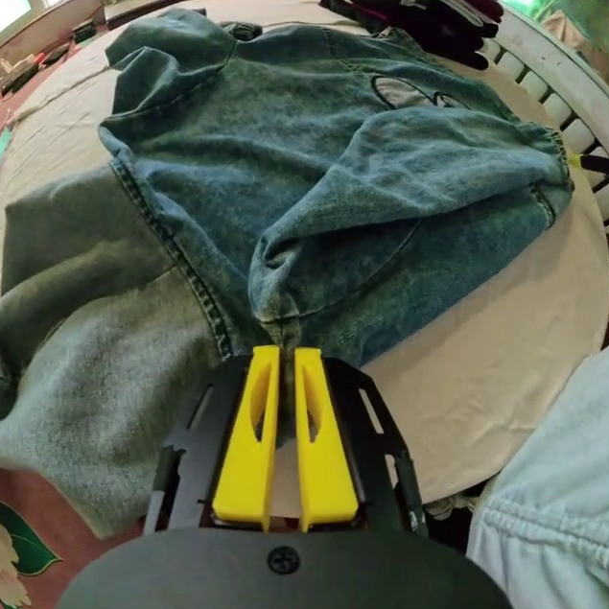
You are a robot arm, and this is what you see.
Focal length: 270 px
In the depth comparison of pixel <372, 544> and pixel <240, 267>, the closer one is pixel <372, 544>.
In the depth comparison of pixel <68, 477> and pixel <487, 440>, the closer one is pixel <68, 477>.
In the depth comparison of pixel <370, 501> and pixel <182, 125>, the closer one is pixel <370, 501>.
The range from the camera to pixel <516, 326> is 9 inches.
